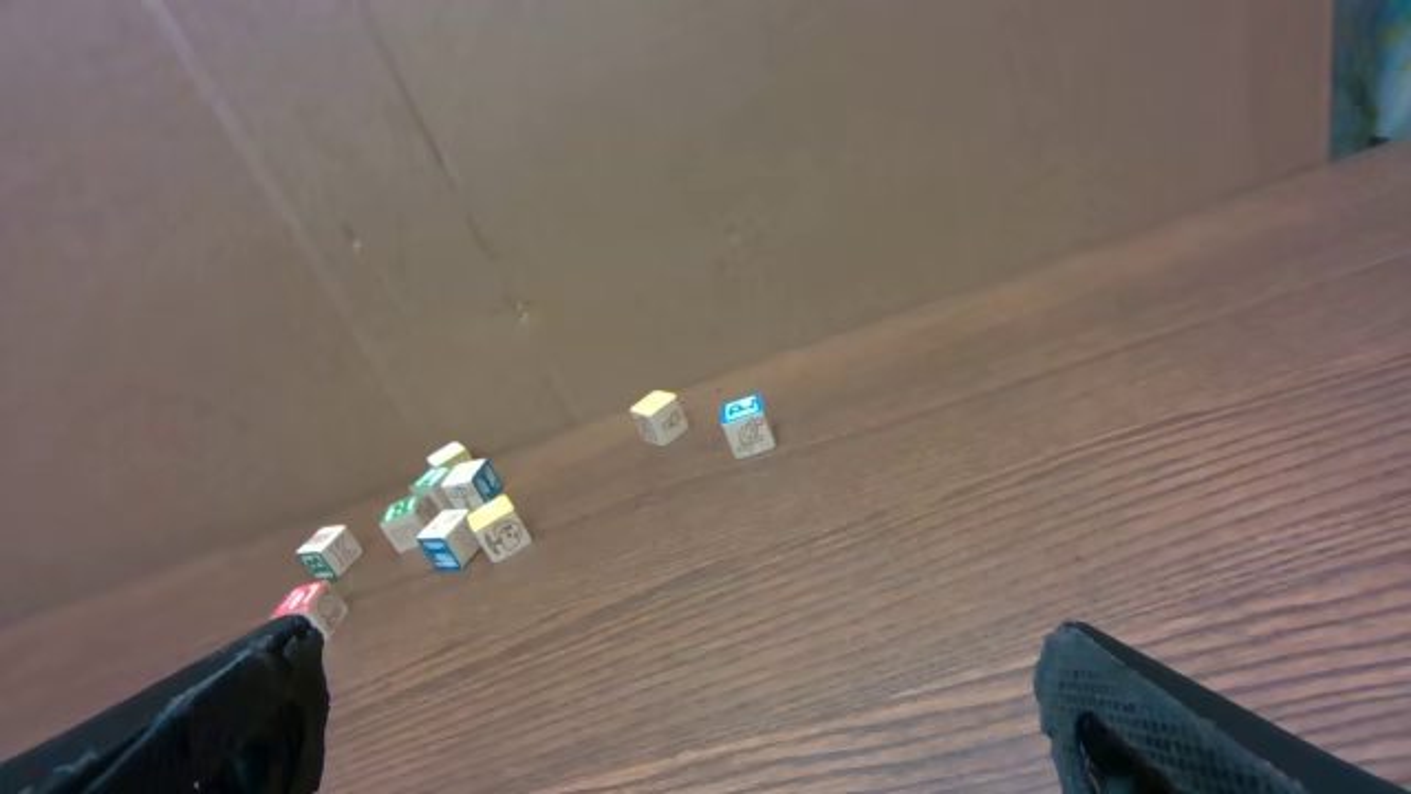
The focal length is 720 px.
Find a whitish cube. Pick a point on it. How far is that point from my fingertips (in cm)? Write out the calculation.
Where the fingertips would meet: pixel (698, 656), depth: about 9.5 cm
Whitish cube: pixel (331, 550), depth: about 56.2 cm
Ahead = object depth - fingertip depth = 56.2 - 9.5 = 46.7 cm
Right of the fingertips: about -29.0 cm
Down from the fingertips: about 8.9 cm
Distance = sqrt(ahead^2 + right^2 + down^2) = sqrt(46.7^2 + (-29.0)^2 + 8.9^2) = 55.7 cm
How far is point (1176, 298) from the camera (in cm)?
47.4
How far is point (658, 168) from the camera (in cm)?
56.7
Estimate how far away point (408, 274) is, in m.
0.609
